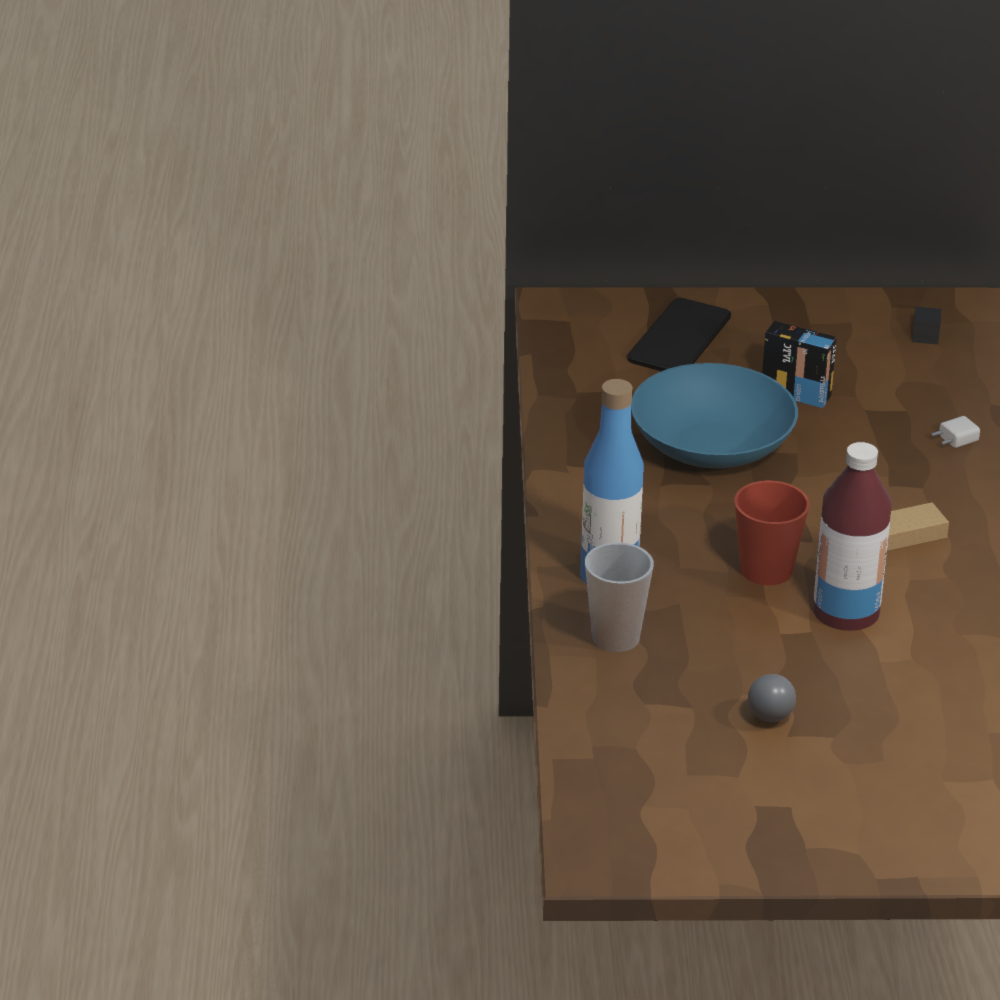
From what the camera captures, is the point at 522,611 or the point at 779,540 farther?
the point at 522,611

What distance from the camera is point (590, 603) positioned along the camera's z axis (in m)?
2.918

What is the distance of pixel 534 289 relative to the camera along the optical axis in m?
3.508

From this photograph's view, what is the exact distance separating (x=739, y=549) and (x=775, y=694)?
0.251 meters

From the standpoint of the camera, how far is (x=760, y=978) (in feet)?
11.700

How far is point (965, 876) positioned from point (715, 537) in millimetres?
559

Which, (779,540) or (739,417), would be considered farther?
(739,417)

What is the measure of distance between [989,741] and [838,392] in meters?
0.621

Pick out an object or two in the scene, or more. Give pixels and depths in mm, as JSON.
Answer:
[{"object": "box", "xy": [916, 526], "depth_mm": 3082}]

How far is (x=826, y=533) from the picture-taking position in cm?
292.2

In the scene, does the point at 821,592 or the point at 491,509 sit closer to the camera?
the point at 821,592

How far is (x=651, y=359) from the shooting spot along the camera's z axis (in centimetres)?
336.8

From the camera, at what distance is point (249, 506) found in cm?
436.2

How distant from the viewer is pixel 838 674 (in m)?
2.911

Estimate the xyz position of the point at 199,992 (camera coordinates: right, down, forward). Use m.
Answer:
(-0.362, 0.594, 3.535)

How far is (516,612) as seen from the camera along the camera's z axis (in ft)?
12.689

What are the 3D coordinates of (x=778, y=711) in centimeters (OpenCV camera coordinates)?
(26.8, 20.4, 282.2)

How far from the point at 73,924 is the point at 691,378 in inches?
41.38
